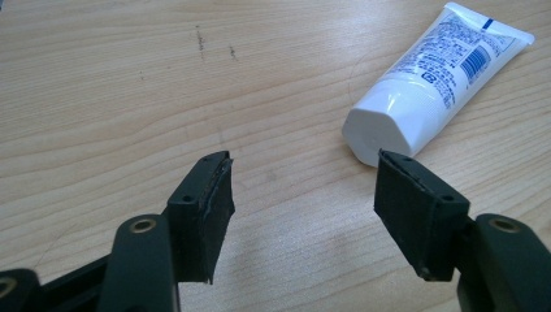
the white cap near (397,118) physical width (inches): 2
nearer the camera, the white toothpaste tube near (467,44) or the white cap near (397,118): white cap
